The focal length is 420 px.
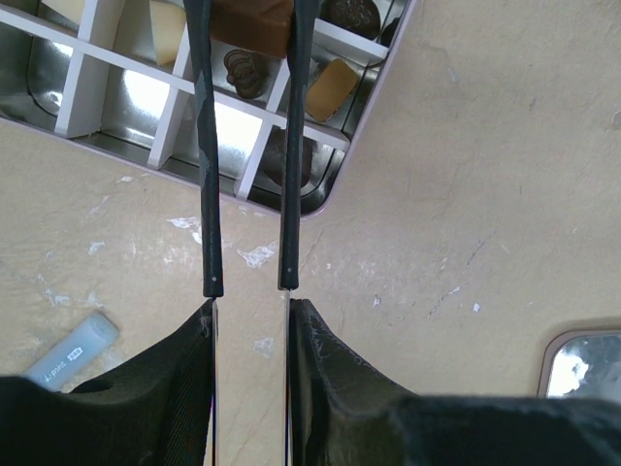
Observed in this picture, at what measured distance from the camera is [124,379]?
0.244ft

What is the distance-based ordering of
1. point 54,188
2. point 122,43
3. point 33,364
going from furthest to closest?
point 33,364 → point 54,188 → point 122,43

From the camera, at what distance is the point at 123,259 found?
26.9cm

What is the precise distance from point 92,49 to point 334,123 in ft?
0.432

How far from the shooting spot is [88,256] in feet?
0.875

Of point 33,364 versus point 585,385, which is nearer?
point 33,364

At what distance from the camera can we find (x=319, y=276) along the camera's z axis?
0.283 meters

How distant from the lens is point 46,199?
9.95 inches

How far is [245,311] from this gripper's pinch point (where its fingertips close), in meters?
0.145

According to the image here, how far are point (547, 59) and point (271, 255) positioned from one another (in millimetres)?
203

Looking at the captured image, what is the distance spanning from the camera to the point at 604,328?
0.312 meters

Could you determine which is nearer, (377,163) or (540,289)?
(377,163)

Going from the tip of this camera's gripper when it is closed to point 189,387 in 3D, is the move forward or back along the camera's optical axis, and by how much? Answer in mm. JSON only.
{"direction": "back", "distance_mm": 69}

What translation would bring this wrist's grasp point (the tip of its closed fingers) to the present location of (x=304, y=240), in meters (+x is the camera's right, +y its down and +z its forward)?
(0.012, -0.022, 0.128)

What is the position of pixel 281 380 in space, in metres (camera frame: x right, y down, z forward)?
(-0.022, 0.109, 0.307)

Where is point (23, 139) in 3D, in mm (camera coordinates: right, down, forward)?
(-174, -57, 241)

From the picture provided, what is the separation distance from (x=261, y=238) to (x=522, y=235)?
6.83 inches

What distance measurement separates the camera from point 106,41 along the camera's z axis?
8.05 inches

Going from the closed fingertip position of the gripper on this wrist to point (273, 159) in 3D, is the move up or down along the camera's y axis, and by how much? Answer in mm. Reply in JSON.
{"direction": "up", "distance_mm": 69}

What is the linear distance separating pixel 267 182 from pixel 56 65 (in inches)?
5.38

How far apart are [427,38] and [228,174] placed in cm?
14.0

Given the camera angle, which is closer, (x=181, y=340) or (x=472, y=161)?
(x=181, y=340)

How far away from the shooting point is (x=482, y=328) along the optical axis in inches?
12.03

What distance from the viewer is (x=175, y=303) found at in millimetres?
281

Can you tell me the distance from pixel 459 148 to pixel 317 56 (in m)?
0.104

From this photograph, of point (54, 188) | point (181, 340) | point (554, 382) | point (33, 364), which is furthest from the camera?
point (554, 382)

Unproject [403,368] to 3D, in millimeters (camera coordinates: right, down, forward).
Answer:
(68, 100, 311)
